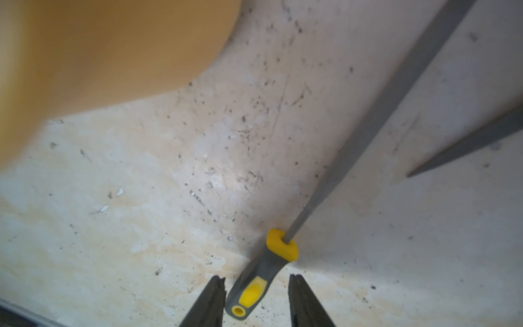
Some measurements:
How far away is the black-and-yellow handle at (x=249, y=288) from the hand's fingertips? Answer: 8 millimetres
